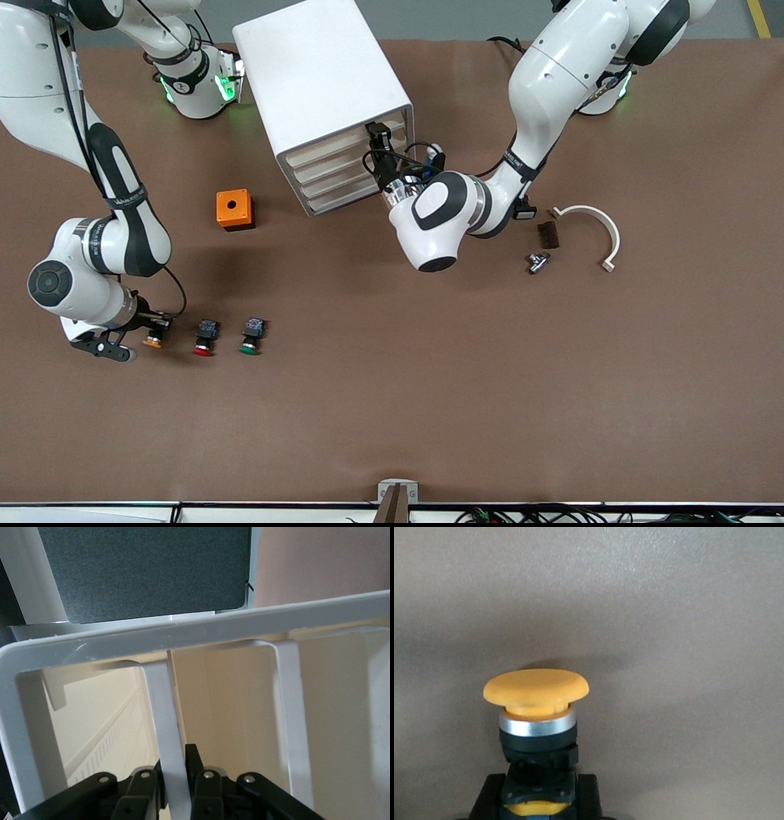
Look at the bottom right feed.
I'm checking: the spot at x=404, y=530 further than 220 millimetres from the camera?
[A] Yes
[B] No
B
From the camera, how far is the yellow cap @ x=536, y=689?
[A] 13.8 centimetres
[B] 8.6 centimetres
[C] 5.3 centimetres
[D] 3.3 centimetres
A
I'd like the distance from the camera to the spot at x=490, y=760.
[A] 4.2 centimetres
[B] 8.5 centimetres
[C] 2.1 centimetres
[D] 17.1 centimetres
D
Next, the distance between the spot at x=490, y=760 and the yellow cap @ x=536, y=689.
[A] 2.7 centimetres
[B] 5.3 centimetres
B
